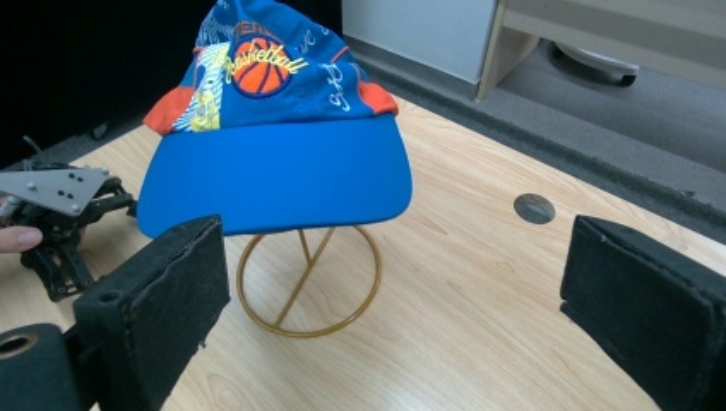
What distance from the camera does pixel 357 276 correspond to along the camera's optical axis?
405 millimetres

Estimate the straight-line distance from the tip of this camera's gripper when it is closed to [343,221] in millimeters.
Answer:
49

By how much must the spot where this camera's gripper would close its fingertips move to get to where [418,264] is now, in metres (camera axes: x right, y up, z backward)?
(0.054, -0.056, -0.301)

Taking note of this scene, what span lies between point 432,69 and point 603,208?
4.455 feet

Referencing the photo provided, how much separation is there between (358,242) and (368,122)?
9.19 inches

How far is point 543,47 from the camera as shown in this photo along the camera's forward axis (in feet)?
6.210

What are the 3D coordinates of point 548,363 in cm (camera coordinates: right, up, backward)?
(17.3, -14.6, -34.1)

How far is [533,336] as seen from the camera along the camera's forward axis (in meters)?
0.358

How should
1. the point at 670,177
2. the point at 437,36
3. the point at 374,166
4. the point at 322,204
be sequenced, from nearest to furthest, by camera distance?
1. the point at 322,204
2. the point at 374,166
3. the point at 670,177
4. the point at 437,36

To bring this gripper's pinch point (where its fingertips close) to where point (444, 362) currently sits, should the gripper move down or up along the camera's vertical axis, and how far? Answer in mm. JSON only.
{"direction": "down", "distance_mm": 137}

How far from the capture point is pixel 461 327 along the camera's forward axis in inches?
14.38

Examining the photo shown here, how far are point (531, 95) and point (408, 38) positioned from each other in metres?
0.601

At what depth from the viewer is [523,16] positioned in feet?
4.341

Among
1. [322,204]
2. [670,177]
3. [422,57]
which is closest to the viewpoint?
[322,204]

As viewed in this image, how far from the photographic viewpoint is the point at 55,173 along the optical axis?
0.331 metres

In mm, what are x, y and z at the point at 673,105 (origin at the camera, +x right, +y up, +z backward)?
(1322, 429, -1560)

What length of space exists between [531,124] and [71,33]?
67.91 inches

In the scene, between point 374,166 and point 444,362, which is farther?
point 444,362

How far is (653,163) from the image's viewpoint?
134.2 centimetres

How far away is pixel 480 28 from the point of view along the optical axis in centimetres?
140.8

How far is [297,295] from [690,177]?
1529mm

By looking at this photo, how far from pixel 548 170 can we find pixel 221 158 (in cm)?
45.5

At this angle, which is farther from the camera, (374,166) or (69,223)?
(69,223)

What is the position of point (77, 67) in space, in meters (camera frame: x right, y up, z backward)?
(-1.024, 0.502, -1.331)

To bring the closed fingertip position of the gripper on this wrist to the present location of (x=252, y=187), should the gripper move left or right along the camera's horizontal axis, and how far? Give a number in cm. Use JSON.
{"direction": "left", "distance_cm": 5.8}

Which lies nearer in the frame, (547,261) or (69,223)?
(69,223)

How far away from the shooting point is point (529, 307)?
37.7 centimetres
